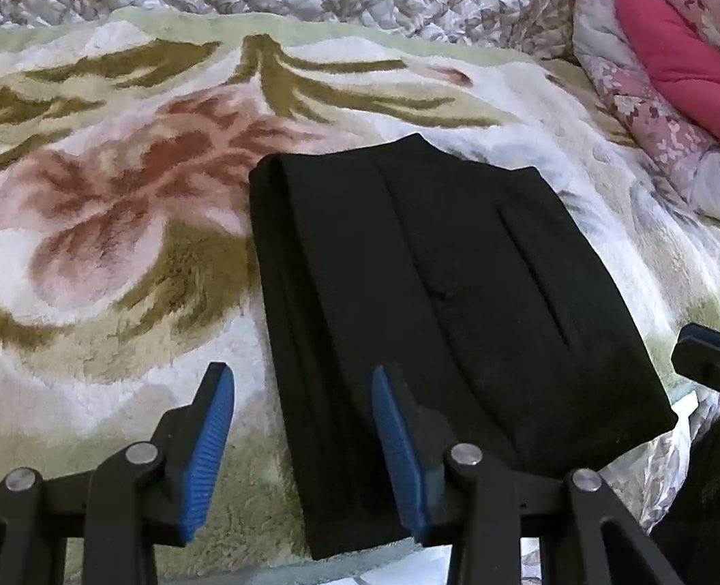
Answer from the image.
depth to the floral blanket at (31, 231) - 7.0 in
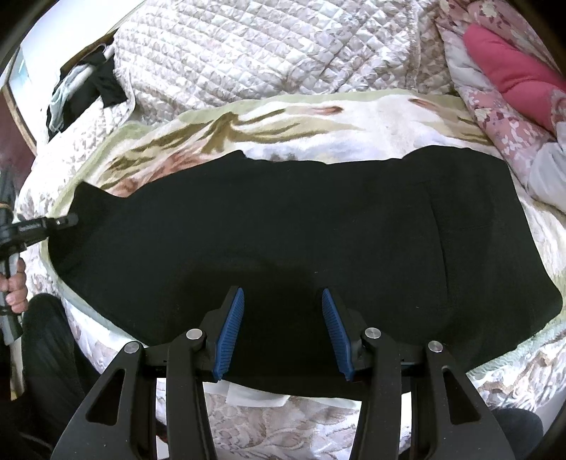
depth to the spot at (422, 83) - 12.7 in
